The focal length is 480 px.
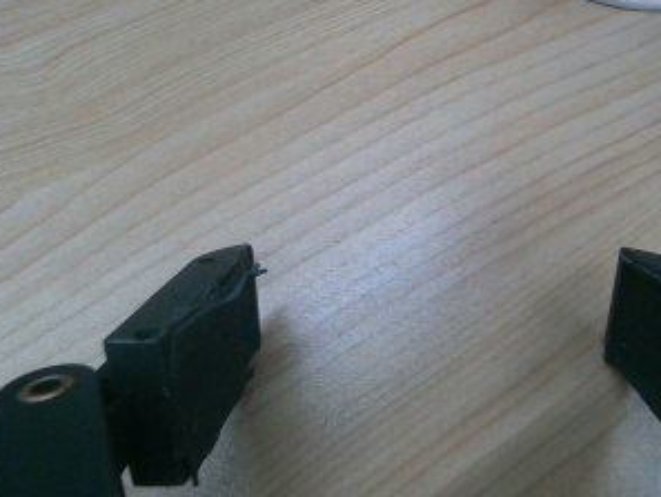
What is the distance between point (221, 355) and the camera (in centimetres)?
7.8

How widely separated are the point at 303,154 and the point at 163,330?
0.076 m

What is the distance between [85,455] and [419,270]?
0.076 metres

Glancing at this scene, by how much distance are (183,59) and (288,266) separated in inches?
3.17

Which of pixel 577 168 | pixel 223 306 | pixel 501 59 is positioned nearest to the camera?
pixel 223 306

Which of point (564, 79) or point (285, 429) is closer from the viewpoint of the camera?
point (285, 429)

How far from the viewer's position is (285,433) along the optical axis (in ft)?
0.318

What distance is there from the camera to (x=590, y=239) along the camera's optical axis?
0.360 feet

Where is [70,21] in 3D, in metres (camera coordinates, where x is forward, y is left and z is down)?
(0.166, 0.084, -0.074)

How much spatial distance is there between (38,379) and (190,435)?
0.020m

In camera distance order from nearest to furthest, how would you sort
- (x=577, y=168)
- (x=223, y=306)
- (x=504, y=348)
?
1. (x=223, y=306)
2. (x=504, y=348)
3. (x=577, y=168)

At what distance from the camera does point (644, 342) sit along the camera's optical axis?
74 mm

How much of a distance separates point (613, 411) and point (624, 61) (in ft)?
0.347

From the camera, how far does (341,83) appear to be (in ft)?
0.467

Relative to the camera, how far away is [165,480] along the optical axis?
0.224 feet

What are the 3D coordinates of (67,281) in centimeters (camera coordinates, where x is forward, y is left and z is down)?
(11.9, 6.0, 0.8)

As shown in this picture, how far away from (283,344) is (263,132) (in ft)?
0.200

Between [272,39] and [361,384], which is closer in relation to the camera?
[361,384]

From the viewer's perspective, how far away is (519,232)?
0.113 metres

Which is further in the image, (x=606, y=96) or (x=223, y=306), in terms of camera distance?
(x=606, y=96)

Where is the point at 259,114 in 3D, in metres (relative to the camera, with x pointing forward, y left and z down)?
(0.139, 0.020, -0.038)

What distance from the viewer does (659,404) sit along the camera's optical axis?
0.071 metres

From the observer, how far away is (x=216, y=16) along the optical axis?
0.162 meters
